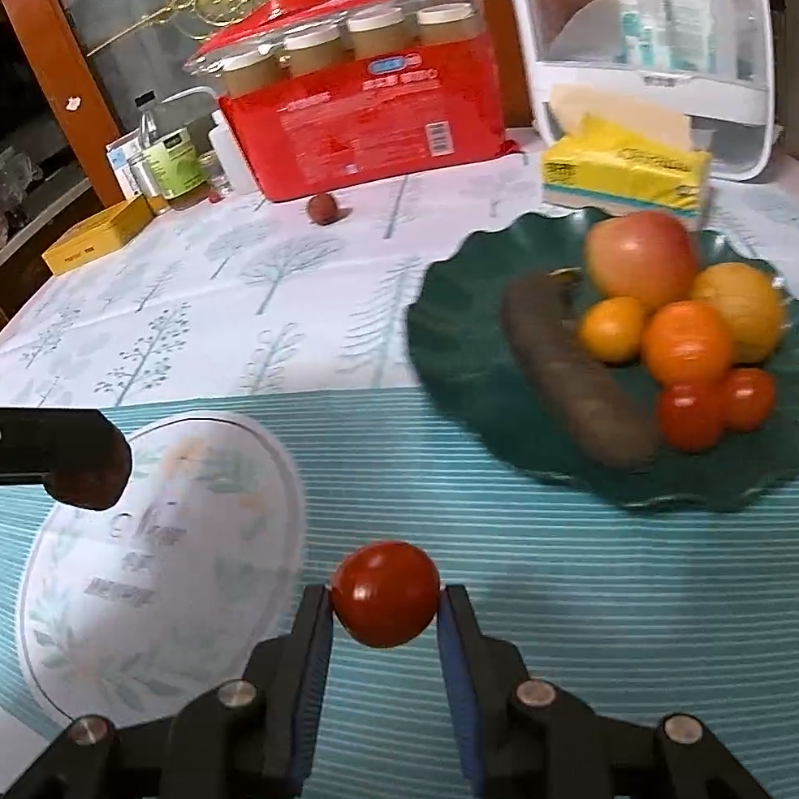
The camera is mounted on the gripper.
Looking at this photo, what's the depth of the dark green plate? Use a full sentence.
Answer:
Along the camera's viewing axis, the dark green plate is 10 in out.
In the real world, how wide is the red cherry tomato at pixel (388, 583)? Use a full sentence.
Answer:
The real width of the red cherry tomato at pixel (388, 583) is roughly 1 in.
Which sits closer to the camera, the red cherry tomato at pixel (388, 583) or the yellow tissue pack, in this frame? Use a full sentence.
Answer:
Between the red cherry tomato at pixel (388, 583) and the yellow tissue pack, the one that comes first in depth is the red cherry tomato.
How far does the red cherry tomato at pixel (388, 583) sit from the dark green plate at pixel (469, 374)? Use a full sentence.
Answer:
Between the dark green plate at pixel (469, 374) and the red cherry tomato at pixel (388, 583), the distance is 6 in.
